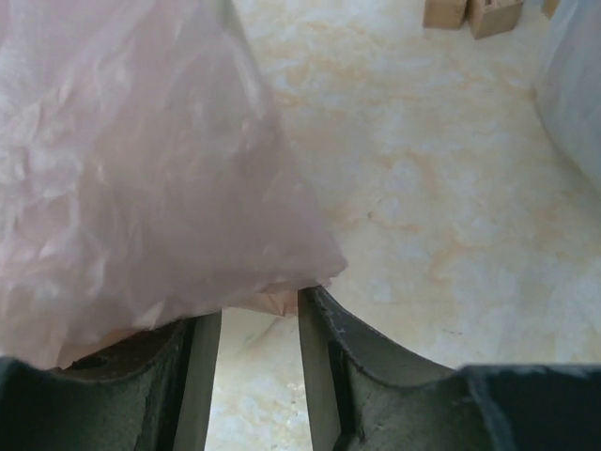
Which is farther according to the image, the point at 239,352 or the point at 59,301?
the point at 239,352

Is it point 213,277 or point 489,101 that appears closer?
point 213,277

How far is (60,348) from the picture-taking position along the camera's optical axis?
0.095m

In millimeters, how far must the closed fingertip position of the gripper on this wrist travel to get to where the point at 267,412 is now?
186

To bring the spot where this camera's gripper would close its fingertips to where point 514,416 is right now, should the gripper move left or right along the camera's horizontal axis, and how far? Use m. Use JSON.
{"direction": "right", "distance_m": 0.032}

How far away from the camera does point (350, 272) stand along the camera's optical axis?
309 millimetres

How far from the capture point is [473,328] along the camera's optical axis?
0.930ft

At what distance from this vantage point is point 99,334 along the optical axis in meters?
0.099

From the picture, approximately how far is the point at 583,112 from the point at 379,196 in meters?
0.138

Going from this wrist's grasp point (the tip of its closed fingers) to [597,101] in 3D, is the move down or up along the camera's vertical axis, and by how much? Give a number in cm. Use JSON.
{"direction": "up", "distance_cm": 7.9}

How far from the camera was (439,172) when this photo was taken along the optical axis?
1.036 feet

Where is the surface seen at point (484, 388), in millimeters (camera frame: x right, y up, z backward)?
(15, -13, -34)

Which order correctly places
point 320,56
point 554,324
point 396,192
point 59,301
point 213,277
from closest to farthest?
point 59,301 < point 213,277 < point 554,324 < point 396,192 < point 320,56

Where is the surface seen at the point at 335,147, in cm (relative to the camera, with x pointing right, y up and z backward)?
(2.8, 6.4, -33.8)

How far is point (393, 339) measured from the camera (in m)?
0.291

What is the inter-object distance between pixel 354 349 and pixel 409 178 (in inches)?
10.00

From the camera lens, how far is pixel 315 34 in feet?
1.219

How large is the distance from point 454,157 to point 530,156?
5.1 centimetres

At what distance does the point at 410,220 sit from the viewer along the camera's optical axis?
1.019 feet

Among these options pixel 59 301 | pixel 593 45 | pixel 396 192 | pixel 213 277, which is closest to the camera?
pixel 59 301

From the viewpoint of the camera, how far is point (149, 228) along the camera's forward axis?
0.354 feet

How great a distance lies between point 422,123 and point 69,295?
0.295 metres

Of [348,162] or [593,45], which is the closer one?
[593,45]

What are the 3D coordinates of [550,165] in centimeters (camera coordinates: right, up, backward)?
(17.8, 4.2, -30.2)

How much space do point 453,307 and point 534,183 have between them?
10.7cm

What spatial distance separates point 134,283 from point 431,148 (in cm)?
27.2

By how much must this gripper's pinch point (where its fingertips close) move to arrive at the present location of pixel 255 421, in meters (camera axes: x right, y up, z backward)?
(-0.017, -0.122, -0.145)
